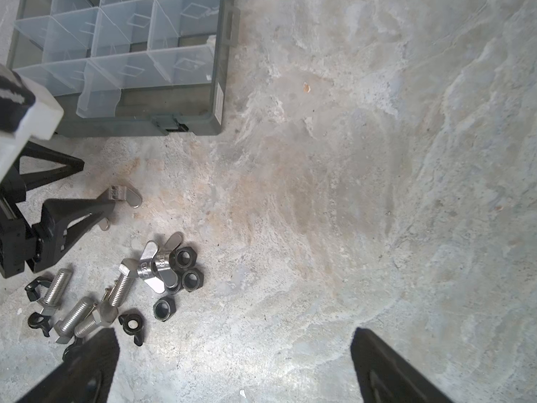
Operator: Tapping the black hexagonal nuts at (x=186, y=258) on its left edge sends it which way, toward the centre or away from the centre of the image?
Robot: Toward the centre
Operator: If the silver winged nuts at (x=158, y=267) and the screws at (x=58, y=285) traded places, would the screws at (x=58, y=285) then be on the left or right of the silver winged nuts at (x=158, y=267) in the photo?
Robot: Right
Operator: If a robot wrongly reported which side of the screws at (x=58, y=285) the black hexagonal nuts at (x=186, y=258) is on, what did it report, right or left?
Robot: Left
